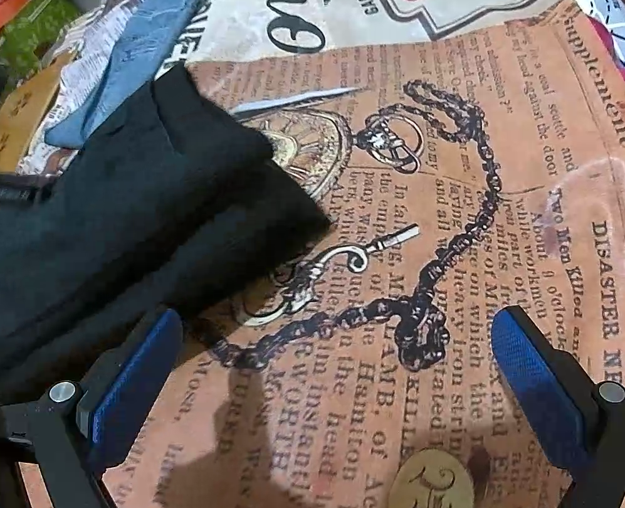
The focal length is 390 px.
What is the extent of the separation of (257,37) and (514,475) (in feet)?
1.250

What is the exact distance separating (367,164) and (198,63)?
21.7 cm

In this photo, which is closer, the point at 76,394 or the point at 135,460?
the point at 76,394

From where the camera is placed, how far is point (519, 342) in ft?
0.293

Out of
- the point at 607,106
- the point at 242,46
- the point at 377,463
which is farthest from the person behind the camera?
the point at 242,46

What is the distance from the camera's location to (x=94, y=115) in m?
0.459

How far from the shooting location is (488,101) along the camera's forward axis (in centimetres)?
23.6

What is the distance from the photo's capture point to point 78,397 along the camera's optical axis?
7.1cm

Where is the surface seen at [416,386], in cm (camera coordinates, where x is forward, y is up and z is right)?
(14.1, -5.2, 3.9)

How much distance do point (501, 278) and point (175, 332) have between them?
0.147 m

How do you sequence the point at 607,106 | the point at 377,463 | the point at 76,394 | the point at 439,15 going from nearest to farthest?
the point at 76,394 → the point at 377,463 → the point at 607,106 → the point at 439,15

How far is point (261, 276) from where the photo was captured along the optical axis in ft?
0.570

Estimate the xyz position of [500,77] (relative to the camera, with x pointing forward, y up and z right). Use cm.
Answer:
(23.4, 12.4, 13.5)

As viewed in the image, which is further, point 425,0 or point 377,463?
point 425,0

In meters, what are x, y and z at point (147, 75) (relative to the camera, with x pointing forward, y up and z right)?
(0.390, 0.203, -0.199)

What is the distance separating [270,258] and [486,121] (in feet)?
0.568

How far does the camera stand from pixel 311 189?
210 mm

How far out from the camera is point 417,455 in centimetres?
12.4

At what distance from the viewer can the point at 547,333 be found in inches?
5.84

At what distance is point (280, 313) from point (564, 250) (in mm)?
148

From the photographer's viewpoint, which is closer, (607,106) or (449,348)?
(449,348)

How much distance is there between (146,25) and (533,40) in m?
0.541

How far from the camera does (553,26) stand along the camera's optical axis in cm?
22.4
